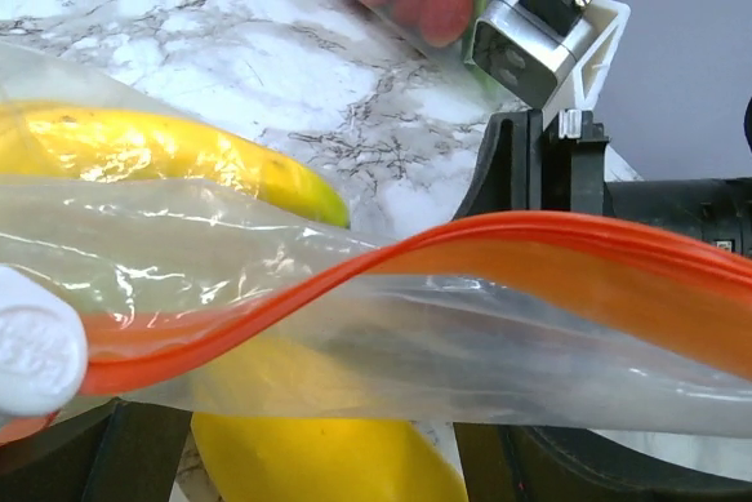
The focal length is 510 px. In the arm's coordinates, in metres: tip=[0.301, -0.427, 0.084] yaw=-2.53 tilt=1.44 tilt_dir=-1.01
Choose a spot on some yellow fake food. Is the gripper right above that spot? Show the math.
Yellow fake food: at (48, 140)
Where the gripper would land: (257, 444)
Offset right in the image ~ -0.087 m
Offset up in the image ~ 0.056 m
Image right, in the arm's axes = (cos(yaw), sin(yaw)) = (cos(-2.53), sin(-2.53)) = (-0.819, -0.574)
Image up, in the arm's axes = (-sin(yaw), cos(yaw)) = (0.574, -0.819)
Move = offset right * image right + offset up * image up = -0.087 * (-0.819, -0.574) + 0.056 * (0.574, -0.819) = (0.103, 0.004) m
Target = tip + move = (0.301, -0.427) + (0.103, 0.004) = (0.404, -0.423) m
Length of the move = sqrt(0.103**2 + 0.004**2) = 0.103 m
Lined up (within 0.02 m)? 0.103 >= 0.02, so no
